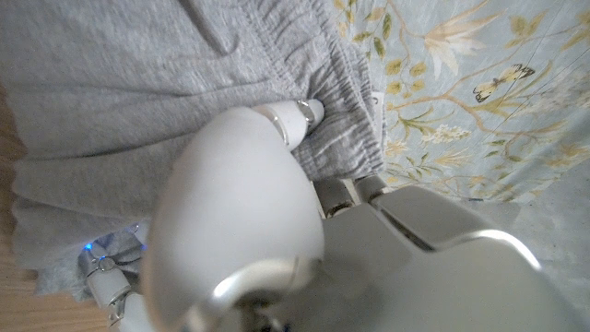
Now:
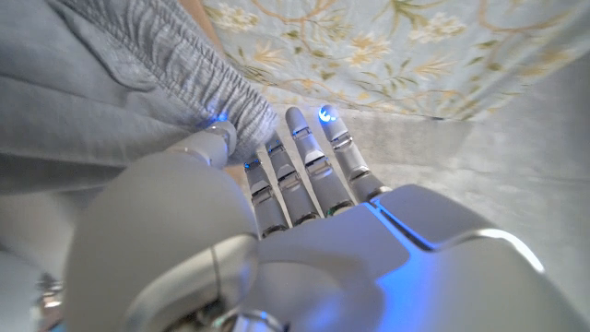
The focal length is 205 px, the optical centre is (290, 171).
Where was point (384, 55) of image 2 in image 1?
[404, 151]
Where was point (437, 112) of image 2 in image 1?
[471, 193]
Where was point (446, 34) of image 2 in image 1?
[454, 137]
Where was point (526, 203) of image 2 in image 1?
out of view
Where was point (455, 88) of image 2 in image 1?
[482, 174]
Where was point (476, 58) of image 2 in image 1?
[491, 152]
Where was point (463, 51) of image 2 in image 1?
[475, 147]
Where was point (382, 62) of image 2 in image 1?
[403, 156]
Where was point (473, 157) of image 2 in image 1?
[528, 241]
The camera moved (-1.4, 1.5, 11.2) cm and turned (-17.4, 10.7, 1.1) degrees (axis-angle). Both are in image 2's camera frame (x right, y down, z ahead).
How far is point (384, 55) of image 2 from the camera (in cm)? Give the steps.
Same point in image 1: (404, 151)
Lens distortion: small, but non-square pixels can throw off triangulation
Depth by eye ≈ 50.9 cm
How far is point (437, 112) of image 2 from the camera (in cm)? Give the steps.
Same point in image 1: (471, 193)
Lens distortion: small
With the camera's turn undone = (471, 193) rotated by (17.4, -10.7, -1.1) degrees = (414, 128)
Disparity in x = 414 − 437 = -23 px
Pixels from centre = 414 − 290 = 124 px
Depth = (focal length × move right − pixels from centre × move ahead) / disparity = (205 × (-1.4) − 124 × 11.2) / (-23) = (-287 − 1388.8) / (-23) = -1675.8 / (-23) = 72.9 cm
